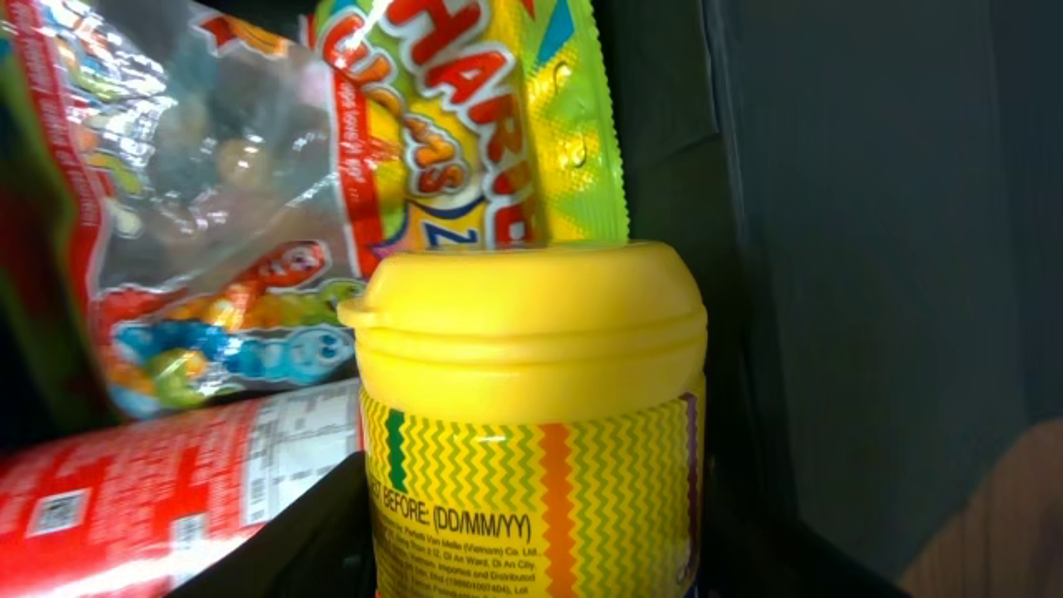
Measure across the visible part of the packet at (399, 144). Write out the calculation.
Physical span ≈ 14.9 cm
Opposite edges: (47, 214), (607, 103)
Span in the image = √((607 − 47)² + (214 − 103)²) = 571 px
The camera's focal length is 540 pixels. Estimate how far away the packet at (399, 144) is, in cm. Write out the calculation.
Distance = focal length × physical span / span in the image = 540 × 14.9 / 571 = 14.1 cm
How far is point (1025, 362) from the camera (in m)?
0.22
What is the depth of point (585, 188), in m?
0.16
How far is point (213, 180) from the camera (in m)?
0.13
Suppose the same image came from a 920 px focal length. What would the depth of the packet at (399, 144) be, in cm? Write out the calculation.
Distance = focal length × physical span / span in the image = 920 × 14.9 / 571 = 24.0 cm
